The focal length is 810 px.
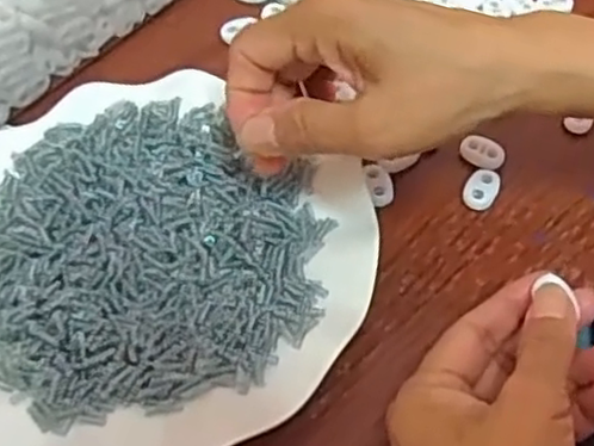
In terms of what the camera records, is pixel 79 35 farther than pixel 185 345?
Yes

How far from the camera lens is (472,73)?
29.7cm

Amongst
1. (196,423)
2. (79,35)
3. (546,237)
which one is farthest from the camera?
(79,35)

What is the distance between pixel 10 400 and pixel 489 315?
0.599 feet

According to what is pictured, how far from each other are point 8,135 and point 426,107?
0.202 metres

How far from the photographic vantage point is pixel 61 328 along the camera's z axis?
0.344 m

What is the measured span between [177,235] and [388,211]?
0.312ft

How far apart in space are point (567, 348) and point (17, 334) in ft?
0.684

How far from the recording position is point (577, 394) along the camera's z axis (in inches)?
12.19

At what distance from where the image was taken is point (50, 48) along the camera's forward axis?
1.392 ft

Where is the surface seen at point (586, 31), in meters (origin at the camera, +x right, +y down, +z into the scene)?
(0.117, -0.077, 0.309)

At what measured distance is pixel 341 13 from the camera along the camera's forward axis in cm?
30.2

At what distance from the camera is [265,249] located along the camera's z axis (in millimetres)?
362

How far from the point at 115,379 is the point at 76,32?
18.6 centimetres

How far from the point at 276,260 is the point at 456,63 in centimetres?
11.9

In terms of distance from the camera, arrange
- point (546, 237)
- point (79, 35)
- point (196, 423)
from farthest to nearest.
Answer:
point (79, 35) → point (546, 237) → point (196, 423)

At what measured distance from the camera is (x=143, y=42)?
452 mm

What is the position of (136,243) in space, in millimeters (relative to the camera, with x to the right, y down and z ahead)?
(-65, 7, 364)

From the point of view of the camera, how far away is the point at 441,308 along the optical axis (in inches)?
14.06

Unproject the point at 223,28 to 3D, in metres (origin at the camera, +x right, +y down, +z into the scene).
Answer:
(-0.039, -0.107, 0.447)

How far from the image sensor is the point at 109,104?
40.2 centimetres

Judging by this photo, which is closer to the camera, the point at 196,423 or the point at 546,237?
the point at 196,423
